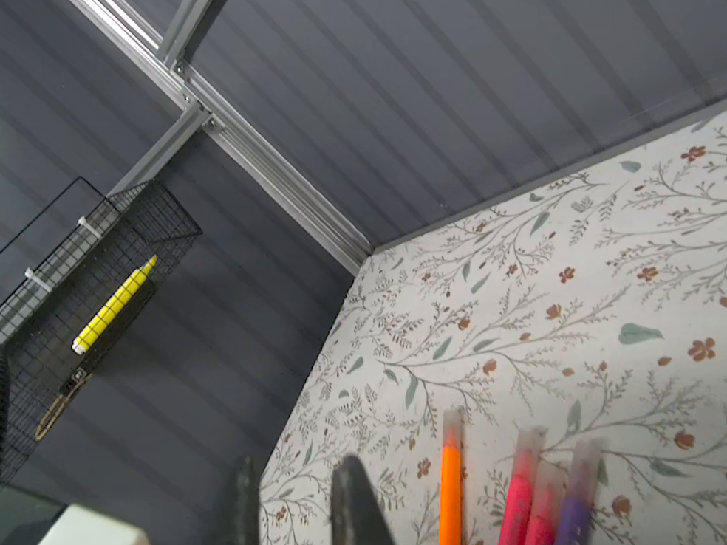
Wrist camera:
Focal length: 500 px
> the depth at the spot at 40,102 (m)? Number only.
0.631
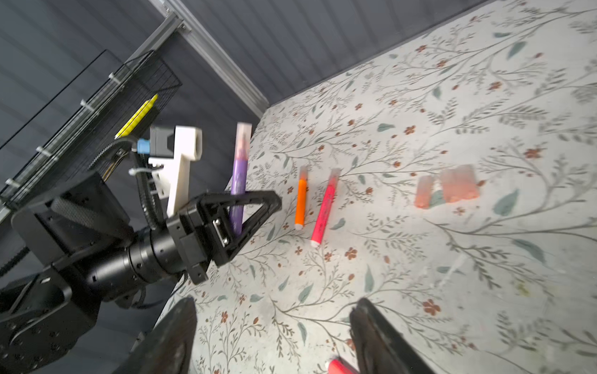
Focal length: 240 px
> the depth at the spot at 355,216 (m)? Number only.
0.363
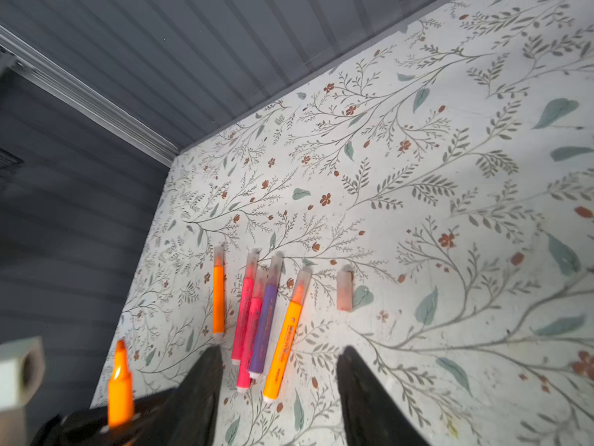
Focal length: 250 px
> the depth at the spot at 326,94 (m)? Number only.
0.405
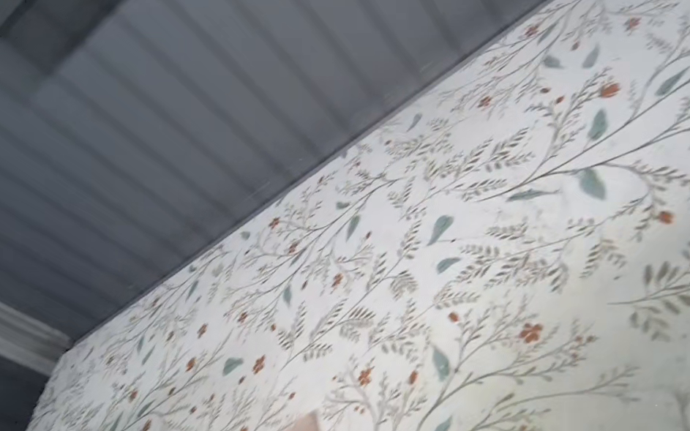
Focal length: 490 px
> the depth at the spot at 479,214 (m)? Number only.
0.400
